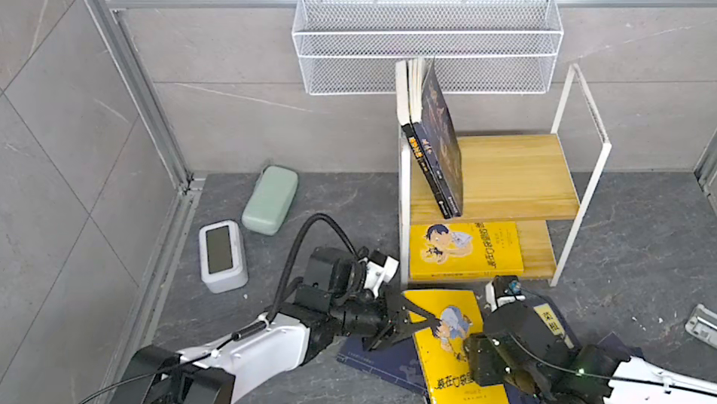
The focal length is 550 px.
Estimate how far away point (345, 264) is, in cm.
75.0
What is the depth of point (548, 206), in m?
0.903
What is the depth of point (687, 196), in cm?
120.6
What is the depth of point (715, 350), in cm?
96.8
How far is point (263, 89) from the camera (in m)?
1.098
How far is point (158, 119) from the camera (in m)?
1.123
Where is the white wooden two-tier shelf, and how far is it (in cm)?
(524, 179), 93.6 cm
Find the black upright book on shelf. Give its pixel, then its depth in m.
(422, 97), 0.763 m
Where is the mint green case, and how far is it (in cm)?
(269, 202), 115.4 cm
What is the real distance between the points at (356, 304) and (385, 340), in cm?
7.0
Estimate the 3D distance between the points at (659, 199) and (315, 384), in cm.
81.6
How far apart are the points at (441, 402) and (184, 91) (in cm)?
78.9
